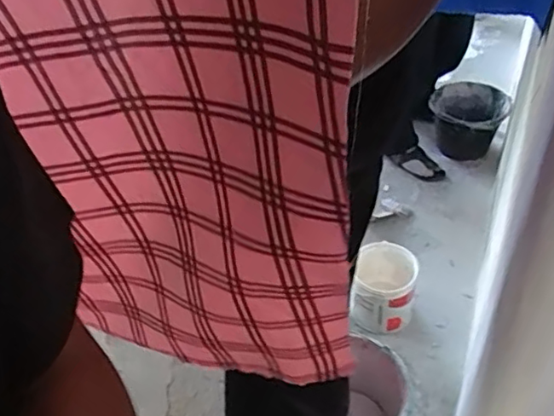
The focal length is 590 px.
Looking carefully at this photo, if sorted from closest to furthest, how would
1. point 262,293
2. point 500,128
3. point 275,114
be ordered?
point 275,114
point 262,293
point 500,128

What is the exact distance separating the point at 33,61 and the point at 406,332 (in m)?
1.55

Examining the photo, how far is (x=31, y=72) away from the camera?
0.39 meters

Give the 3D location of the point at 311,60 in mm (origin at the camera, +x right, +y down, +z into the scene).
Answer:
(18, -77, 307)

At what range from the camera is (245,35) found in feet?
1.09

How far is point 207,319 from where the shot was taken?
0.54 metres

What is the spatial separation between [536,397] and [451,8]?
1.02 metres

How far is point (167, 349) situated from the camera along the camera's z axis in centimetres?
63.5

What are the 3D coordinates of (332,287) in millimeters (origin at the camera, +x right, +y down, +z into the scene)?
(44, 63, 464)

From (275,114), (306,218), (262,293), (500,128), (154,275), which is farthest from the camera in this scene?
(500,128)

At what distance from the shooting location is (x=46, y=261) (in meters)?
0.33

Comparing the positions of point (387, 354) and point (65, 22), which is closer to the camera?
point (65, 22)

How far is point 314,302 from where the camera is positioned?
0.48m

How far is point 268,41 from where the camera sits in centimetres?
32.3

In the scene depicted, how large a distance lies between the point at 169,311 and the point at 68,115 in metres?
0.24

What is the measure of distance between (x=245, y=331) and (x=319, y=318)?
0.07 metres

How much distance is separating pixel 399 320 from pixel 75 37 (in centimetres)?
151.4

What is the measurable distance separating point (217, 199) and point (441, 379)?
1.39 meters

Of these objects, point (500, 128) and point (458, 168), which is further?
point (500, 128)

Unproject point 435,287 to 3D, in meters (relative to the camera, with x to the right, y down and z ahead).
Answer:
(0.538, 0.270, 1.997)

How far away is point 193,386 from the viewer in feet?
5.33

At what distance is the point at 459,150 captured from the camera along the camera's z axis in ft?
7.76

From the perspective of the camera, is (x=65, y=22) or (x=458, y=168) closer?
(x=65, y=22)
